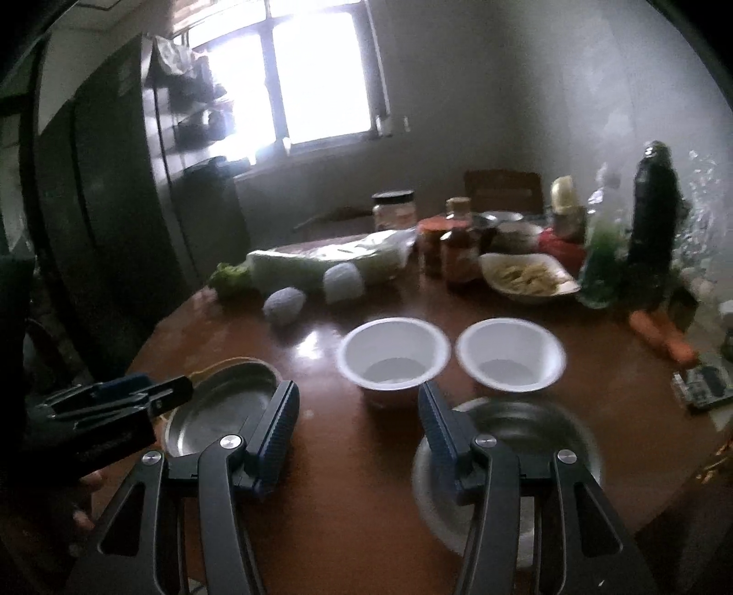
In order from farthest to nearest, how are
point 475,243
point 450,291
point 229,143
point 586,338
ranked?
point 229,143, point 450,291, point 475,243, point 586,338

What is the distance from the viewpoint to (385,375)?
0.314 meters

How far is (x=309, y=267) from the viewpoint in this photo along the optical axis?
18.57 inches

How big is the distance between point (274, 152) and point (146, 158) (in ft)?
2.503

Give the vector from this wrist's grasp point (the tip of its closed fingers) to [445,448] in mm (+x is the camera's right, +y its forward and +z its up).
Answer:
(25, -50, -6)

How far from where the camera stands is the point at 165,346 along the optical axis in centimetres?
43.5

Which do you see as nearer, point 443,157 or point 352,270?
point 352,270

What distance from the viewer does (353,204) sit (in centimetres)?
138.3

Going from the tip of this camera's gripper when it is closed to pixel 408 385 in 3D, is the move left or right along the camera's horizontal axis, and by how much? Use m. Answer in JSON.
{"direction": "right", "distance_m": 0.039}

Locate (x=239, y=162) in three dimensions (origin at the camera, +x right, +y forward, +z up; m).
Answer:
(-0.536, 1.036, 0.663)

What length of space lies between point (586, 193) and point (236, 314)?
1269mm

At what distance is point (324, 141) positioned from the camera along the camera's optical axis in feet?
4.211

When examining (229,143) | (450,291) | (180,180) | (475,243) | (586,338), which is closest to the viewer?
(586,338)

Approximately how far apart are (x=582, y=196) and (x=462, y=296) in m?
0.940

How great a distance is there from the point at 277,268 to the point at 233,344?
0.519 feet

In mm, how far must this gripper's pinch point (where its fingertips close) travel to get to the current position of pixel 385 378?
186

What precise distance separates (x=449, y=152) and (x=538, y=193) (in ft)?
1.642

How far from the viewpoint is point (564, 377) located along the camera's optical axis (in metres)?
0.259

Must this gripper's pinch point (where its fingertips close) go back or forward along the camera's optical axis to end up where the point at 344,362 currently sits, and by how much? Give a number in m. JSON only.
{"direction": "forward", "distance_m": 0.139}

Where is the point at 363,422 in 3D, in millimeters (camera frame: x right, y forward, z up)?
(2, 266, -108)

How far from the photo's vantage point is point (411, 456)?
22.5 cm

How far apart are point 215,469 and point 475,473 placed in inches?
2.93

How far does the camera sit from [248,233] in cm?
144.1

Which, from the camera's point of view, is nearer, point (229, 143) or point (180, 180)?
point (180, 180)

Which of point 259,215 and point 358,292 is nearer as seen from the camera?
point 358,292

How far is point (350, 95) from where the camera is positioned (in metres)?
1.190

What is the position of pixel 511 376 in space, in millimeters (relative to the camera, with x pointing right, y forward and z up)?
(164, 274, -70)
